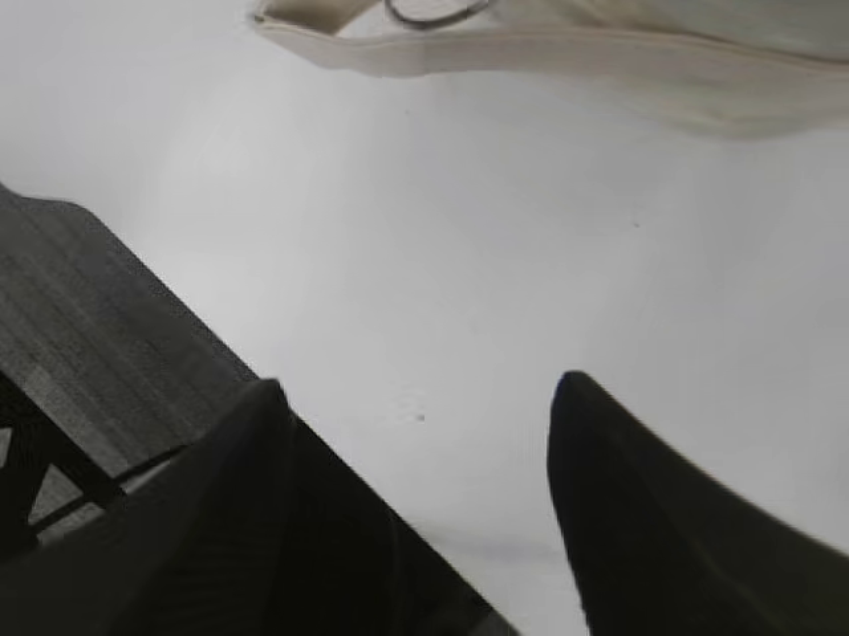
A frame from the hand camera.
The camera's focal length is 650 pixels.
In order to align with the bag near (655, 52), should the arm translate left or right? The lateral correction needed for the bag near (655, 52) is to the right.
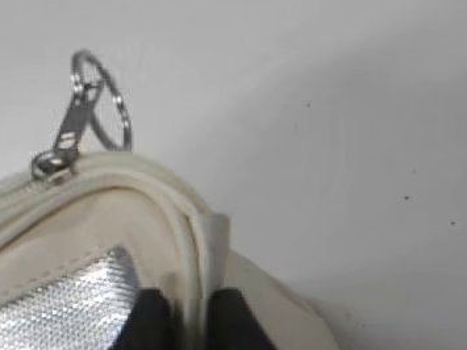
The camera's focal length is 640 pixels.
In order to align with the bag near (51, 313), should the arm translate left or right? The lateral correction needed for the bag near (51, 313) is to the left.
